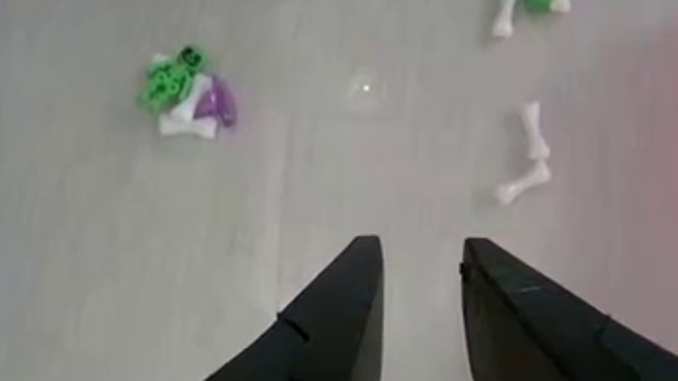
Input: Depth reading at the point at (318, 260) (metres)?
Output: 0.251 metres
Input: I want to know how far the white bone near (535, 140) is from the point at (121, 211). In metres, please.
Output: 0.172 metres
Input: Find the distance between the point at (458, 130) and the camera. In metres, please.
Output: 0.259 metres
Input: How far from the camera would you say the point at (8, 78) is (metres)?
Output: 0.287 metres
Input: Depth estimate for the white bone near (535, 140), please. In metres, please.
Output: 0.252 metres
Input: Which of these two is further from the camera: the point at (605, 323), the point at (392, 380)?
Output: The point at (392, 380)
Input: camera to the point at (121, 211) distance pls
In metres, please.
Output: 0.265 metres
